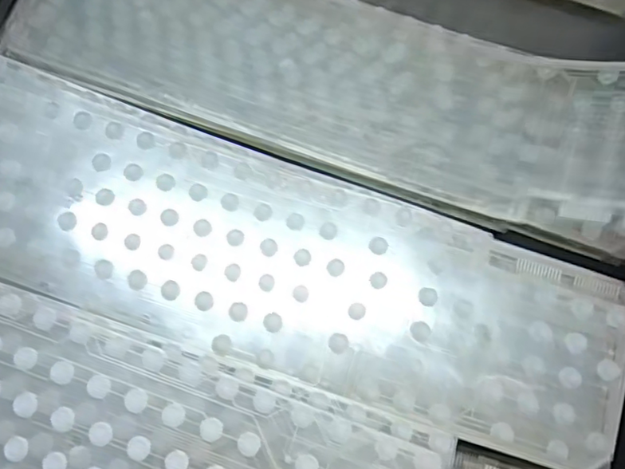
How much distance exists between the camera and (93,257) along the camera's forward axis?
29.5 cm

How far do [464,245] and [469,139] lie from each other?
2.84 inches

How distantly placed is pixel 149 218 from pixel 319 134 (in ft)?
0.372

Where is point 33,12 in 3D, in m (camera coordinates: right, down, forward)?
(-0.177, -0.141, 0.343)

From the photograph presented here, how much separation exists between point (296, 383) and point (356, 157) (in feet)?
0.456

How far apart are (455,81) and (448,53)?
0.066 feet

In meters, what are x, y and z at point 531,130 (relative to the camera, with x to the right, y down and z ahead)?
(0.131, -0.063, 0.356)

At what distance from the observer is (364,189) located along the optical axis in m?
0.333

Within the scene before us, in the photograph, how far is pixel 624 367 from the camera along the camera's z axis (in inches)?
12.21

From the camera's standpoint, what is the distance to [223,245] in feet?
0.998

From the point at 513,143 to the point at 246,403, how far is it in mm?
222

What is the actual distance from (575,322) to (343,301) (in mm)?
124

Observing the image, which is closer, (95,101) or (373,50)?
(95,101)

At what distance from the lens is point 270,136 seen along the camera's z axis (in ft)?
1.106

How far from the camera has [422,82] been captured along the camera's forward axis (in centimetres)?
36.1

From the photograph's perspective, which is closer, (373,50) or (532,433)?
(532,433)

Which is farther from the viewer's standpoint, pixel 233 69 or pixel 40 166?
pixel 233 69

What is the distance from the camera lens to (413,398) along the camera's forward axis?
294 millimetres

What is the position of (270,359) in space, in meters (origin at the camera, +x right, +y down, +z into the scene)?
(-0.022, 0.065, 0.291)

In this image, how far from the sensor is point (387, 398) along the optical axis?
293 millimetres

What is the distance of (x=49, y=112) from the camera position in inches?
12.23
